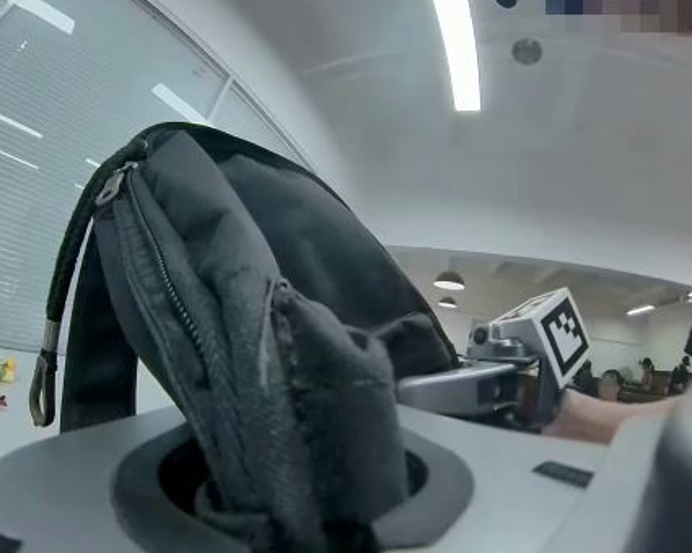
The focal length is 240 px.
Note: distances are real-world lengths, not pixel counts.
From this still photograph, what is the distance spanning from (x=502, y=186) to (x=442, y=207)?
69.1 cm

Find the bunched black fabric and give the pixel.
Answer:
(284, 448)

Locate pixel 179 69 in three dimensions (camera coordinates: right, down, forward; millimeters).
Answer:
(-747, -1044, 802)

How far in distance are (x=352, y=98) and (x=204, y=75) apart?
1457 millimetres

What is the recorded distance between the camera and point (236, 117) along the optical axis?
1198mm

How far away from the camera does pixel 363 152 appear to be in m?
2.728

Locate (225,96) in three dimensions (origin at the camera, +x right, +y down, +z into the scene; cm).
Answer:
(-63.0, -104.0, 109.2)

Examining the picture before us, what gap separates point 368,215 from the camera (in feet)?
9.684

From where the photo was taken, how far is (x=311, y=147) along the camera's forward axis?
1.930 m

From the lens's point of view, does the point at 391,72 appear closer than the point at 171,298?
No

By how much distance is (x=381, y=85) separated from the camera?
1837 mm

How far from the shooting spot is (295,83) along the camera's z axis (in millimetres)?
1638

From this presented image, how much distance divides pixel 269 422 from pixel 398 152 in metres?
2.972

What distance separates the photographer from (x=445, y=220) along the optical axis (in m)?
2.700

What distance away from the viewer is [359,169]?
2.877 metres

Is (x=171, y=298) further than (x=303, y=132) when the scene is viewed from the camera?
No

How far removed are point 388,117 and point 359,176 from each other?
816mm

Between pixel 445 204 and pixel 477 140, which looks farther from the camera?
pixel 445 204
